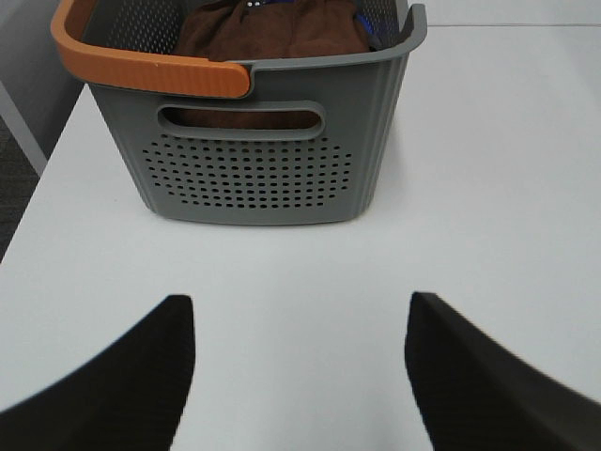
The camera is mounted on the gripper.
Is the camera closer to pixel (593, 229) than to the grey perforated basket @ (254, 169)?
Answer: nope
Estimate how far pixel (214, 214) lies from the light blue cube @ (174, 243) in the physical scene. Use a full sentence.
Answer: I can't spot any light blue cube.
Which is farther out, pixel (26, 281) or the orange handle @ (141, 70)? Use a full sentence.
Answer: Of pixel (26, 281) and the orange handle @ (141, 70), the more distant from the viewpoint is pixel (26, 281).
